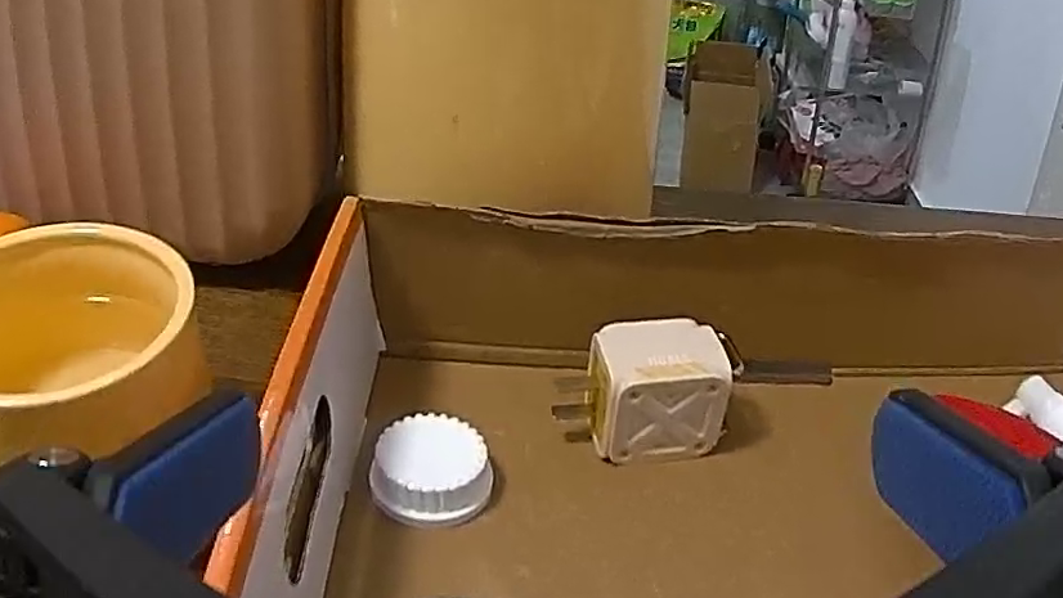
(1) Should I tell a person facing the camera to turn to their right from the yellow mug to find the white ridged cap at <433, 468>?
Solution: no
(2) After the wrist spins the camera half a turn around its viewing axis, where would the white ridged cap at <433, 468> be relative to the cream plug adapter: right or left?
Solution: right
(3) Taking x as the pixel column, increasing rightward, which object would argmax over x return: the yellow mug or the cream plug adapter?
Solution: the cream plug adapter
